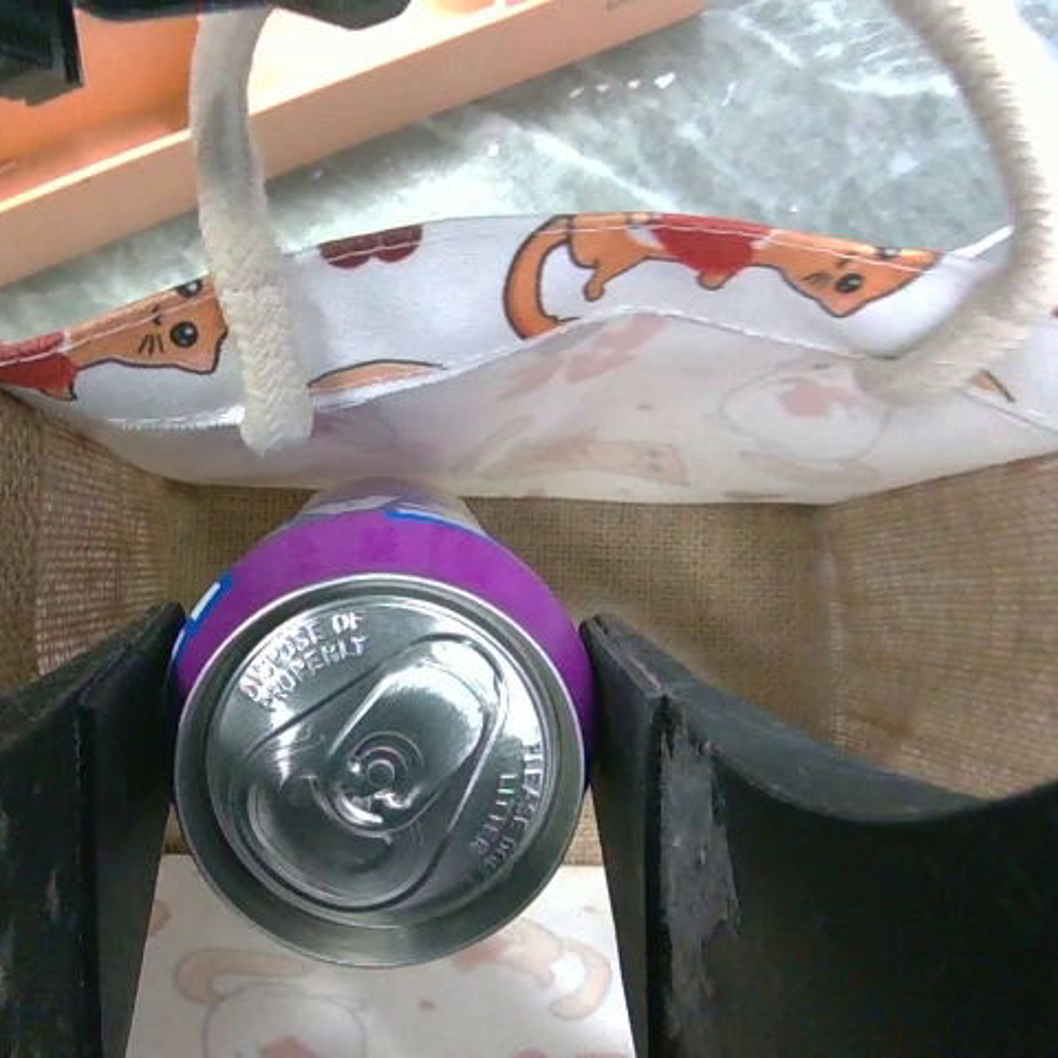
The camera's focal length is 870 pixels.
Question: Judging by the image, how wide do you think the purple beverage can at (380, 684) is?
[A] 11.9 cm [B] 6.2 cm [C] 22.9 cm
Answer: B

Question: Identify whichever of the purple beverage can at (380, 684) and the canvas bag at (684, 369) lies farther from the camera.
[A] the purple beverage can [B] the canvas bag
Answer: B

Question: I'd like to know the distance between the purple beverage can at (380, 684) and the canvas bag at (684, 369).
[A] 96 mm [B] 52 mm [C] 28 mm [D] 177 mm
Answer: A

